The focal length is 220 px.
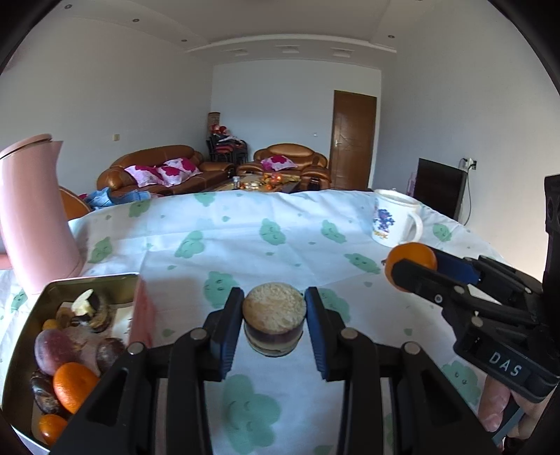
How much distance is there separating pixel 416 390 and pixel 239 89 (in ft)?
16.163

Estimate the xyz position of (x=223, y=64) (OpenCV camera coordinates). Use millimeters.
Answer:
(-1115, -3861, 3465)

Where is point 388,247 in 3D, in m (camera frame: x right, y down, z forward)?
(0.224, 0.015, 0.377)

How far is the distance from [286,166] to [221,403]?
3.525 meters

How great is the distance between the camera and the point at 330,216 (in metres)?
0.432

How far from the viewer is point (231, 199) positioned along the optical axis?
0.400 metres

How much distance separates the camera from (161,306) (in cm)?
21.4

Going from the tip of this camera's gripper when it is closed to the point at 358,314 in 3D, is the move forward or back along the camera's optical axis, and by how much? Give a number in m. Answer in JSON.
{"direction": "forward", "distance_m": 0.091}

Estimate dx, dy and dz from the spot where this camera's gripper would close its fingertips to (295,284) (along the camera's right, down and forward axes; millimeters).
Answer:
(28, 22, 140)

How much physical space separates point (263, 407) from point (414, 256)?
157 mm

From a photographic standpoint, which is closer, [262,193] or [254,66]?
[262,193]

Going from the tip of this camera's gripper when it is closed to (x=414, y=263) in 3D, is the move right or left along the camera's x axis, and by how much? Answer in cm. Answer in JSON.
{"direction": "right", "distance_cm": 8.7}

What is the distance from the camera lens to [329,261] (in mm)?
320

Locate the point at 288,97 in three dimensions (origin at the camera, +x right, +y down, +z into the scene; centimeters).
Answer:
(28.9, -284.8, 362.0)

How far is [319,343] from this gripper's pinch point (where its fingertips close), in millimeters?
56

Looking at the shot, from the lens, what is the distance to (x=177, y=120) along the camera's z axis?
306.9 centimetres

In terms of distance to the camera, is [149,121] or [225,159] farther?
[225,159]

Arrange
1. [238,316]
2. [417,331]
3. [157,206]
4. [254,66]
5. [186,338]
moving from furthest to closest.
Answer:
[254,66] → [157,206] → [417,331] → [238,316] → [186,338]

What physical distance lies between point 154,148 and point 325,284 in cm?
320.3

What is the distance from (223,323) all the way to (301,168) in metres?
3.668

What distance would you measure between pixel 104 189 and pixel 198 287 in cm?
134.8

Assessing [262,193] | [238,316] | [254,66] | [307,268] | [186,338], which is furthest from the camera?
[254,66]

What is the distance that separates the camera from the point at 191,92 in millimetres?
3187

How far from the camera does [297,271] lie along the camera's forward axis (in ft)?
0.968

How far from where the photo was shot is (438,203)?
50.92 inches

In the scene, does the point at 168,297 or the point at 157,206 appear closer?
the point at 168,297

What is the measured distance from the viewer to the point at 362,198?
1.569 ft
